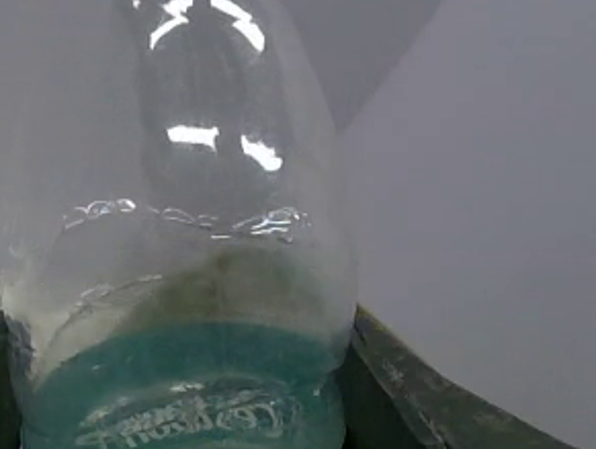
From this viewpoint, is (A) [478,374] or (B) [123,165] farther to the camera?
(A) [478,374]

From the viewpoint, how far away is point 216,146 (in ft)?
0.358

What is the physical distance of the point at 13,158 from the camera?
2.132 feet

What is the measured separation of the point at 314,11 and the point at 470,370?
0.327 meters

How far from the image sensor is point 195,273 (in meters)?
0.107

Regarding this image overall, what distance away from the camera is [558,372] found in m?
0.633

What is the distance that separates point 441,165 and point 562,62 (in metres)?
0.134

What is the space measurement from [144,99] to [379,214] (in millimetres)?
676

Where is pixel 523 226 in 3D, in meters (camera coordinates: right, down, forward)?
(0.179, 0.002, 0.662)

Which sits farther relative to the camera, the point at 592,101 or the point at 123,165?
the point at 592,101

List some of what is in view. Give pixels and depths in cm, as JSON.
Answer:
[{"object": "bottle", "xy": [179, 212], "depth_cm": 10.8}]

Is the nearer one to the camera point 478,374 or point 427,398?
point 427,398

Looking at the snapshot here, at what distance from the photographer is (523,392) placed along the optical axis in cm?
65.3

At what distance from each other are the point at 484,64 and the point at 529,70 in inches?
1.75

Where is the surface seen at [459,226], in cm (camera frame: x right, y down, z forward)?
(13.8, 0.2, 70.8)

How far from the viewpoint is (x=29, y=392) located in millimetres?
112

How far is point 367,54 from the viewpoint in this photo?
0.741 m

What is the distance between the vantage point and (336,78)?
75.1 centimetres
